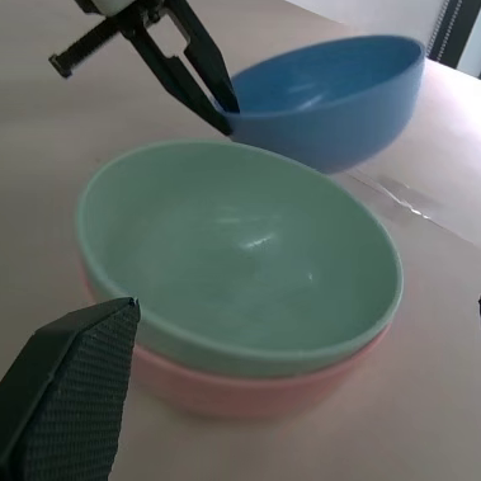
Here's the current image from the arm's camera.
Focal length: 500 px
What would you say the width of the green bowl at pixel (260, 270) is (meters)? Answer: I'd estimate 0.133 m.
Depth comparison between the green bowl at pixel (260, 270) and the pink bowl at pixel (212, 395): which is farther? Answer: The green bowl is the farther one.
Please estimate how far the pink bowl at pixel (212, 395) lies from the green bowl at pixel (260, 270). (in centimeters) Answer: Roughly 9.0 cm in a straight line.
